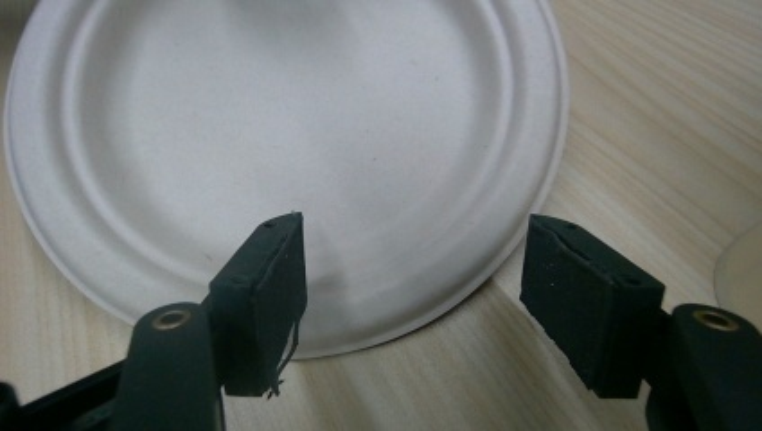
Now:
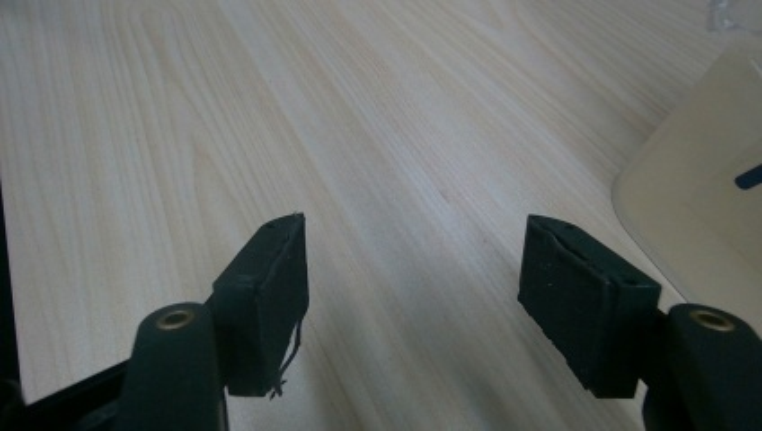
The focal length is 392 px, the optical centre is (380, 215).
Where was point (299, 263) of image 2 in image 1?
on the gripper
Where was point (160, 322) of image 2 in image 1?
on the gripper
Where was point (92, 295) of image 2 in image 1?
out of view
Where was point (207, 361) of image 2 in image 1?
on the gripper
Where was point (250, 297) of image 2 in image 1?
on the gripper
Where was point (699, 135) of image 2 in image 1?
out of view
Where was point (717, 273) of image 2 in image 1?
out of view
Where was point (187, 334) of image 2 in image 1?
on the gripper
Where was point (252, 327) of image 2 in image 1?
on the gripper
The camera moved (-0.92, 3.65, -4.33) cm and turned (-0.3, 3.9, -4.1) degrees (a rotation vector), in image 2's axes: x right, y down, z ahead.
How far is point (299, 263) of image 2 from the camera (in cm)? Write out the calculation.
Match in image 1: it moves with the camera, so can't triangulate
Depth by eye ≈ 8.9 cm
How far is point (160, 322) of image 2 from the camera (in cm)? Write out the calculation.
Match in image 1: it moves with the camera, so can't triangulate
Depth by eye ≈ 6.3 cm
